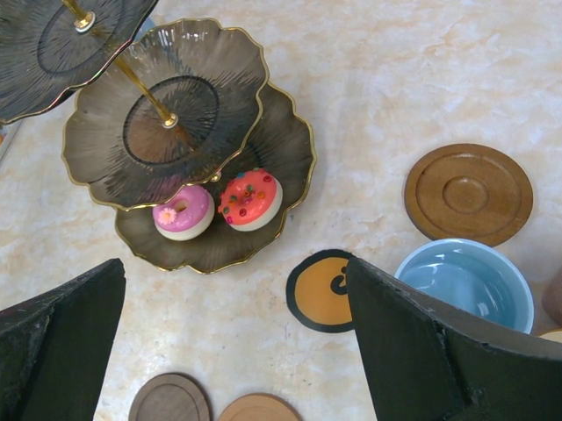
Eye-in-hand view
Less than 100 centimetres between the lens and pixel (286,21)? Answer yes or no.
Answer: Yes.
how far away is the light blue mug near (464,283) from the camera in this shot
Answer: 34.4 centimetres, roughly.
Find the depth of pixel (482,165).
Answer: 39.1 centimetres or so.
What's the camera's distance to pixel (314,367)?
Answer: 35.8 centimetres from the camera.
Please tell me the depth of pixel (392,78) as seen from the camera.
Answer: 46.0 centimetres or so.
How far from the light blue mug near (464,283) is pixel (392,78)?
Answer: 25.0 centimetres
